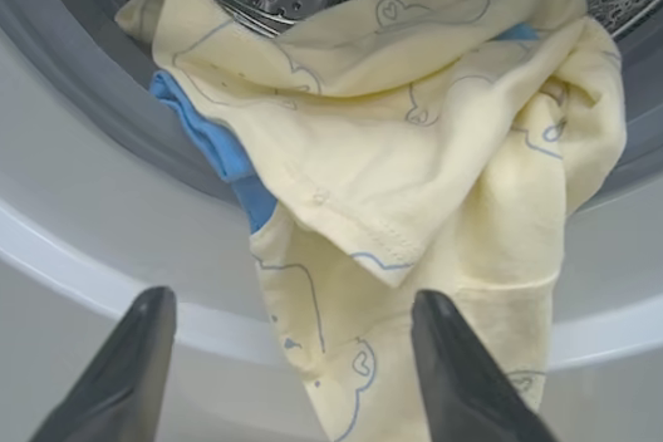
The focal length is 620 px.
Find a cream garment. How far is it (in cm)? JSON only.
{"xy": [425, 111], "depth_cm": 23.3}
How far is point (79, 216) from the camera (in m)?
0.263
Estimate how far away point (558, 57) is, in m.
0.225
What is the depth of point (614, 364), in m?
0.276
